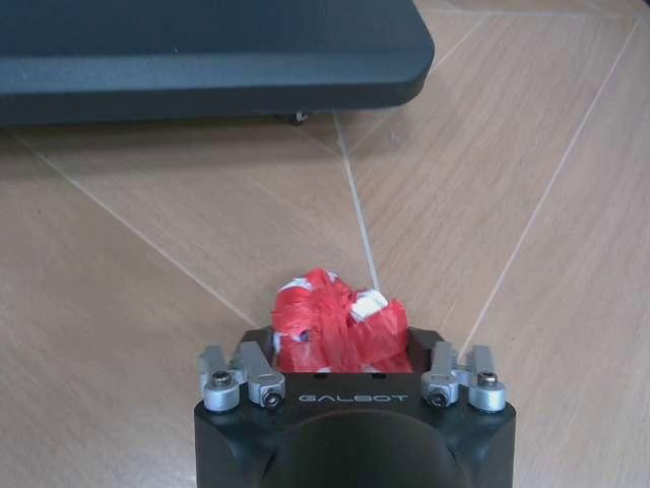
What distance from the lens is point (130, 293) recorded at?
233 mm

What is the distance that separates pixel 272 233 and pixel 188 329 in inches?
3.19

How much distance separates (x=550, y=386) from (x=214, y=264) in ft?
0.72

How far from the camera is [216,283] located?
0.798 feet

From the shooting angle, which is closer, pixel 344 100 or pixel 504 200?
pixel 344 100

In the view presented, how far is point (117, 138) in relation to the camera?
0.28 meters

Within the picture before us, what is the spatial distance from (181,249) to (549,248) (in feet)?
0.85

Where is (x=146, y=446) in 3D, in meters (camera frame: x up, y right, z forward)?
(-0.100, -0.086, 0.196)

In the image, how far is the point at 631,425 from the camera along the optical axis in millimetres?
234

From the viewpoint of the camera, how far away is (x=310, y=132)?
12.31 inches

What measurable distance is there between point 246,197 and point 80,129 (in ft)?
0.43

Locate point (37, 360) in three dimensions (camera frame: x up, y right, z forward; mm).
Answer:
(-60, -150, 209)

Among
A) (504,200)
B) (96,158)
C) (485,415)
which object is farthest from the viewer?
(504,200)

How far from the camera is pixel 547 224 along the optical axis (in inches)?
11.88

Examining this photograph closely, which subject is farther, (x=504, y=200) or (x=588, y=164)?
(x=588, y=164)

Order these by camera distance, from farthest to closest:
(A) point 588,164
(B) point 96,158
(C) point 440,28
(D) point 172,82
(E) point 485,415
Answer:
1. (C) point 440,28
2. (A) point 588,164
3. (B) point 96,158
4. (D) point 172,82
5. (E) point 485,415

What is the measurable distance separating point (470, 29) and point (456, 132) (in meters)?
0.16

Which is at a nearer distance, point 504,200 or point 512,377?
point 512,377

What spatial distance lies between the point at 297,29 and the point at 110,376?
220 mm

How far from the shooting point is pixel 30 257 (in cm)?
23.6

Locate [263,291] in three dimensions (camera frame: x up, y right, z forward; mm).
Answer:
(-27, -35, 245)

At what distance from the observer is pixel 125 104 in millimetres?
212

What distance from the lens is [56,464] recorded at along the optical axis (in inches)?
7.42
